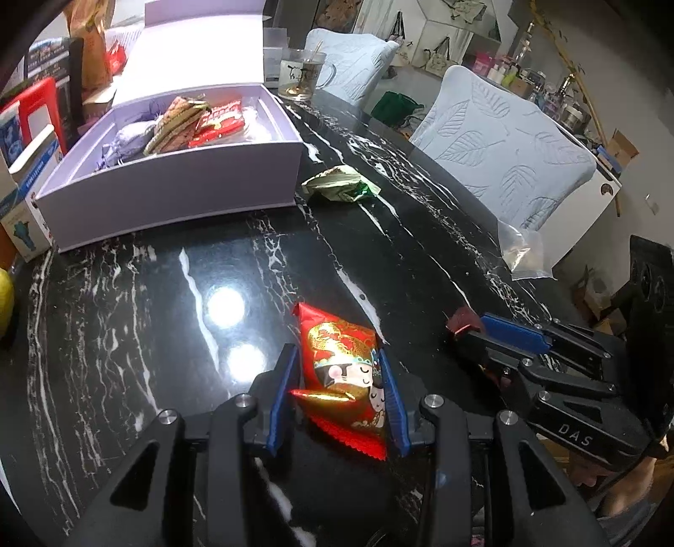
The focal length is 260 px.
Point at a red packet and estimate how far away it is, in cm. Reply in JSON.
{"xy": [342, 397], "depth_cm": 8.8}
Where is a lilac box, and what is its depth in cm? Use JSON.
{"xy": [258, 185], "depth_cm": 17.5}
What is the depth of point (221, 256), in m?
0.159
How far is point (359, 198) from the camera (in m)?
0.224
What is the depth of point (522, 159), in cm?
41.1
